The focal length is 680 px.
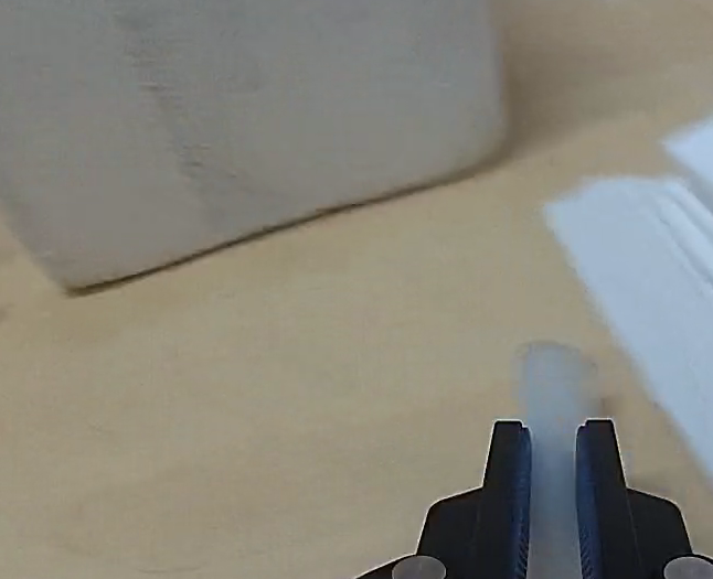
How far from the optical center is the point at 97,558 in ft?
0.543

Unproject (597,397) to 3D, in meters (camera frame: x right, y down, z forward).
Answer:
(0.058, 0.027, 0.156)

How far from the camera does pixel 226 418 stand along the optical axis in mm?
185

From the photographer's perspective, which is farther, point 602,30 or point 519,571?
point 602,30

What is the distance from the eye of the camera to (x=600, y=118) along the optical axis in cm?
23.1

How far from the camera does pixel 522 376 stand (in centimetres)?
16.4

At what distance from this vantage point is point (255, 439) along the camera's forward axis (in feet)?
0.584

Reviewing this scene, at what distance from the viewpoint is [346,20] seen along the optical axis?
0.180 metres

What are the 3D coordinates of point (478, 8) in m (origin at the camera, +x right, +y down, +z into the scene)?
(0.032, -0.081, 0.183)

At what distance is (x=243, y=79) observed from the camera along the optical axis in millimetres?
189

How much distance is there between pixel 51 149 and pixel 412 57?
0.115m

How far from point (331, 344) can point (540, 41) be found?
0.177 m

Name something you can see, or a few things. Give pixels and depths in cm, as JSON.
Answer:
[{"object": "round wooden table", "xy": [214, 470], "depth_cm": 17.5}, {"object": "translucent white foam stick", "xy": [559, 398], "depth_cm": 15.1}, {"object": "big white foam box", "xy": [192, 29], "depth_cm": 17.6}]

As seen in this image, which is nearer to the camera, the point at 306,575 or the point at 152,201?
the point at 306,575

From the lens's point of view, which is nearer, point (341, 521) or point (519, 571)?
point (519, 571)

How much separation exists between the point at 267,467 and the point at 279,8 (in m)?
0.121

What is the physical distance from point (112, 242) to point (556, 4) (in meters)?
0.233

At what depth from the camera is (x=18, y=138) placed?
7.47 inches
